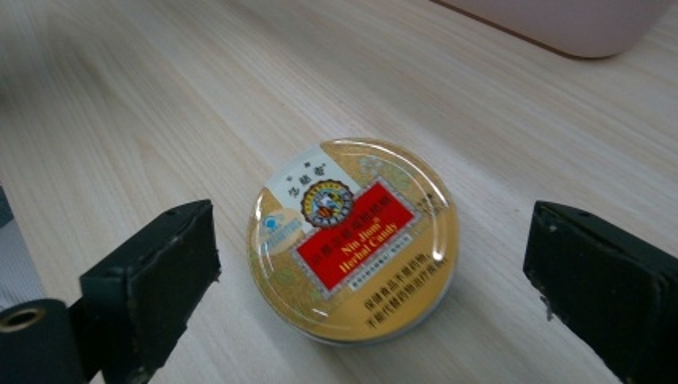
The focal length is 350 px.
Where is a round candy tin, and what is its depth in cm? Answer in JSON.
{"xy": [354, 236], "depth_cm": 11.3}
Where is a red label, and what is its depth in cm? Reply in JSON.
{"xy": [335, 252], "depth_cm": 11.2}
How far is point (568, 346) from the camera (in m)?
0.110
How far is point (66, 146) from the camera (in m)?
0.183
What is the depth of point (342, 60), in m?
0.179
